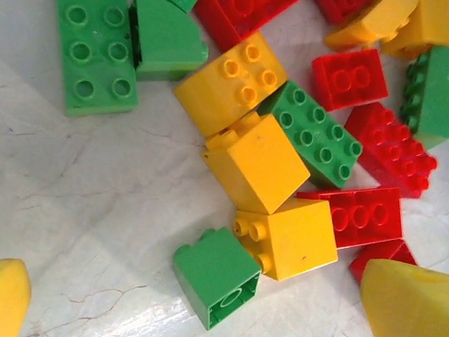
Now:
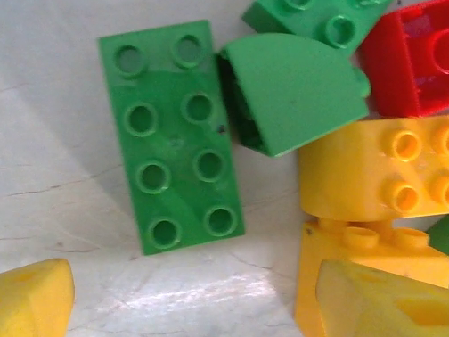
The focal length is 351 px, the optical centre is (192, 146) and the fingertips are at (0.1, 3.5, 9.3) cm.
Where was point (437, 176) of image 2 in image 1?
[258, 73]
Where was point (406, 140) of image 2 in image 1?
[230, 65]
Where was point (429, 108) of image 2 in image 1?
[244, 36]
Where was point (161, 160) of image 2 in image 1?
[87, 43]
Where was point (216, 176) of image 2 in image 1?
[121, 59]
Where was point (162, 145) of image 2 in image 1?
[89, 35]
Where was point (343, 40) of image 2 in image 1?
out of view
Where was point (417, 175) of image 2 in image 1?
[247, 78]
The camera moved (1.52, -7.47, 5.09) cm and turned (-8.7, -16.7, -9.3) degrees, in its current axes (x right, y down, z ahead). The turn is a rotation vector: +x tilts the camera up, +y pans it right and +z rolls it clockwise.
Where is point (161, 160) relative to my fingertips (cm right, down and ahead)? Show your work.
In image 1: (87, 43)
Lens distortion: small
Corrected for the turn = (87, 43) rotated by (8.7, 16.7, 9.3) degrees = (212, -21)
Disparity in y = -21 - 160 = -181 px
Pixels from centre = -21 - 146 = -167 px
Depth = (focal length · move down - pixels from centre · move ahead) / disparity = (351 · (-7.47) - (-167) · 5.09) / (-181) = (-2621.97 - (-850.03)) / (-181) = -1771.94 / (-181) = 9.8 cm
Right of the camera = (x - centre x) · depth / focal length = (161 - 192) · 9.8 / 351 = -0.9 cm
Down from the camera = (y - centre y) · depth / focal length = (160 - 146) · 9.8 / 351 = 0.4 cm
Offset = (right, down, depth) - fingertips = (-0.9, 0.4, 9.8) - (0.1, 3.5, 9.3) = (-1.0, -3.1, 0.5) cm
Between the fingers? no
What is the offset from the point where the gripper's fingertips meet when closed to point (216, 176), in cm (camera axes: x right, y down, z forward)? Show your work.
In image 1: (121, 59)
Lens distortion: small
Corrected for the turn = (121, 59) rotated by (8.7, 16.7, 9.3) degrees = (243, -2)
Disparity in y = -2 - 176 = -178 px
Pixels from centre = -2 - 146 = -148 px
Depth = (focal length · move down - pixels from centre · move ahead) / disparity = (351 · (-7.47) - (-148) · 5.09) / (-178) = (-2621.97 - (-753.32)) / (-178) = -1868.65 / (-178) = 10.5 cm
Right of the camera = (x - centre x) · depth / focal length = (216 - 192) · 10.5 / 351 = 0.7 cm
Down from the camera = (y - centre y) · depth / focal length = (176 - 146) · 10.5 / 351 = 0.9 cm
Offset = (right, down, depth) - fingertips = (0.7, 0.9, 10.5) - (0.1, 3.5, 9.3) = (0.6, -2.6, 1.2) cm
Between the fingers? no
